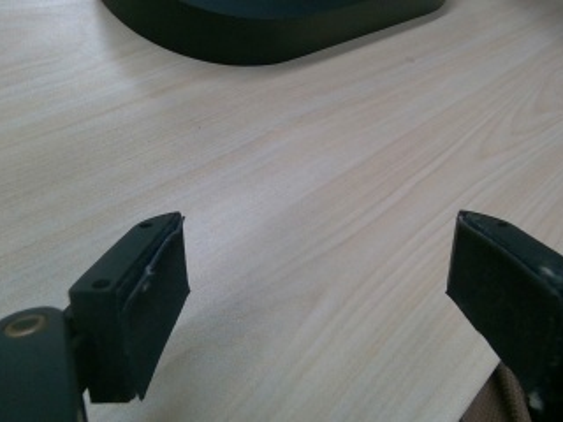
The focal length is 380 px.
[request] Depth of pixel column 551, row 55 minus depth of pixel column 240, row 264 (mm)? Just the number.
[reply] 162
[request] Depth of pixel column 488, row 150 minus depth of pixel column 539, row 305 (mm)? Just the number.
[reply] 159
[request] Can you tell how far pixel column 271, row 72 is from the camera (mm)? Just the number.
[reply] 211
